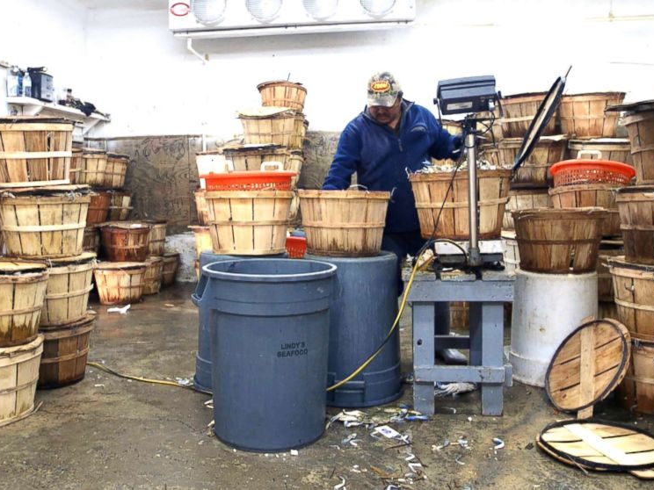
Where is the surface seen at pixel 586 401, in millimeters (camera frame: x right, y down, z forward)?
(1504, 910, 3413)

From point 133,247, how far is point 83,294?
332 centimetres

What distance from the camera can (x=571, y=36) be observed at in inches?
336

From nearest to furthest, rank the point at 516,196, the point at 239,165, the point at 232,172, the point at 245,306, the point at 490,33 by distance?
the point at 245,306 → the point at 232,172 → the point at 516,196 → the point at 239,165 → the point at 490,33

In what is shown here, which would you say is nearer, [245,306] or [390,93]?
[245,306]

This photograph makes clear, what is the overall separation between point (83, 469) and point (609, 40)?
8737 mm

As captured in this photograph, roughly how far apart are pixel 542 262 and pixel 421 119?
1344 millimetres

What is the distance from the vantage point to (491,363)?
3524 millimetres

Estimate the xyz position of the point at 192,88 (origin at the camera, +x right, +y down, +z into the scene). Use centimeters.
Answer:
(-216, -253, 918)

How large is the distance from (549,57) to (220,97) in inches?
197

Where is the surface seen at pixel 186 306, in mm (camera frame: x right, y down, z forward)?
(-1753, 762, 7110)

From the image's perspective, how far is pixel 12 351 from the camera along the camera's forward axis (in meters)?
3.29

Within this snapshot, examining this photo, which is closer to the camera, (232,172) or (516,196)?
(232,172)

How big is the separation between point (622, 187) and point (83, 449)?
359cm

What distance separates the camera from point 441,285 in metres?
3.50

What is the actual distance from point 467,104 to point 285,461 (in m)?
2.19

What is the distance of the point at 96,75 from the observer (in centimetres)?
930

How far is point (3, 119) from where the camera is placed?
391cm

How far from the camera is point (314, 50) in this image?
8961 millimetres

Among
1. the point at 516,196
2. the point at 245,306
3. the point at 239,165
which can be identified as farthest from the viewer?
the point at 239,165

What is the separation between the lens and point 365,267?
358cm

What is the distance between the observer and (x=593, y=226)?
12.9 feet

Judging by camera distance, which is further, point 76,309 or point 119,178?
point 119,178
